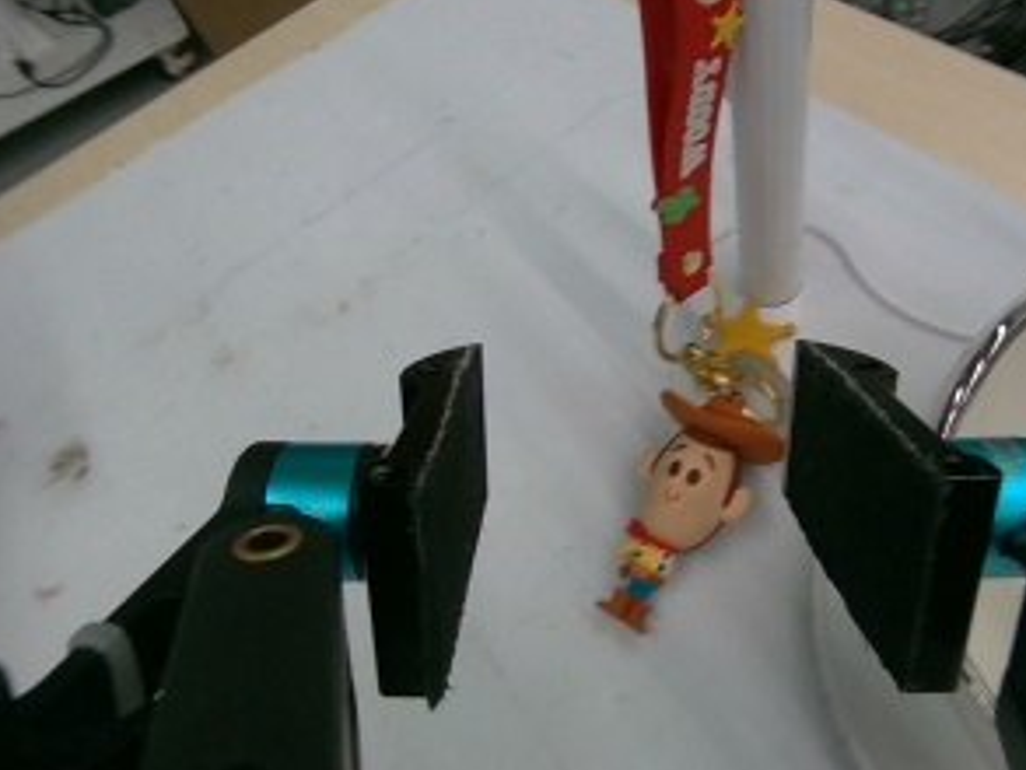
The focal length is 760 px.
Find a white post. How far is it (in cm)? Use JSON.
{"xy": [768, 71], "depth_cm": 18.5}
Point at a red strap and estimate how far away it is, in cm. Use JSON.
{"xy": [691, 89], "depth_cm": 17.3}
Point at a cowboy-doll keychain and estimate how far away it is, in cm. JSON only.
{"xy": [726, 418], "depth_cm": 21.5}
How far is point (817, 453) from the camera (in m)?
0.10
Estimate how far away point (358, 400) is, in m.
0.29
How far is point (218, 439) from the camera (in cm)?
29.6
